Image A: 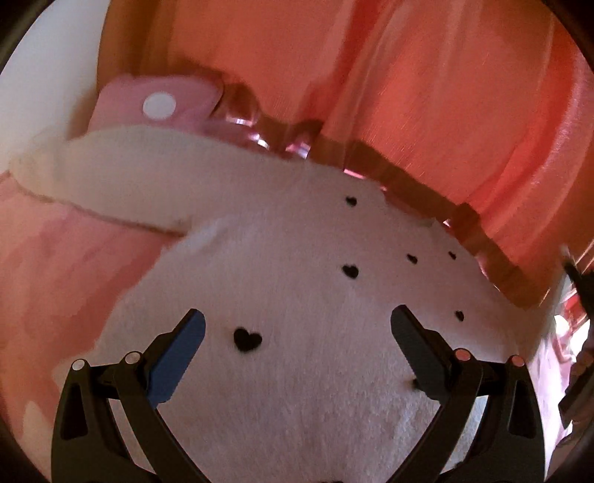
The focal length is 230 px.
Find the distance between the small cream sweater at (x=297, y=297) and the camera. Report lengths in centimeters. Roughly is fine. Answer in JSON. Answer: {"result_cm": 22}
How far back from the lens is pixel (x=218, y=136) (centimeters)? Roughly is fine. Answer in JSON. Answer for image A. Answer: {"result_cm": 34}
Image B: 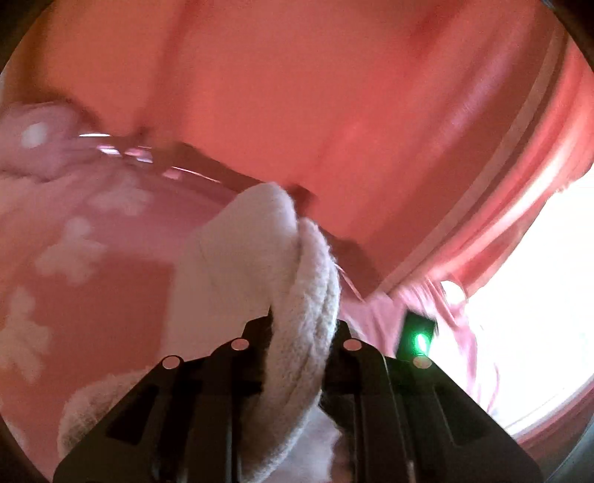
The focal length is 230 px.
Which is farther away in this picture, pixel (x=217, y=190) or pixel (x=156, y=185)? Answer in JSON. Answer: {"result": "pixel (x=217, y=190)"}
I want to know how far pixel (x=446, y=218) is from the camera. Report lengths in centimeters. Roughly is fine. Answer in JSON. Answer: {"result_cm": 34}
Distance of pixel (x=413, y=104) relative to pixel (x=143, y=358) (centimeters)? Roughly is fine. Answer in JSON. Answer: {"result_cm": 52}
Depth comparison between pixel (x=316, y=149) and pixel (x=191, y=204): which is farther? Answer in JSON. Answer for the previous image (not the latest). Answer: {"result": "pixel (x=316, y=149)"}
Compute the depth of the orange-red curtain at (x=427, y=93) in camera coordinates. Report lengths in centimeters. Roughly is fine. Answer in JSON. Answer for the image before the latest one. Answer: {"result_cm": 24}
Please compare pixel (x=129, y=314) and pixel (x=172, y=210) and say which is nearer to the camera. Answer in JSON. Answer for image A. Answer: {"result": "pixel (x=129, y=314)"}
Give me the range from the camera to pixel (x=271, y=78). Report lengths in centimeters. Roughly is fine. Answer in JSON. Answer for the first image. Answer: {"result_cm": 28}
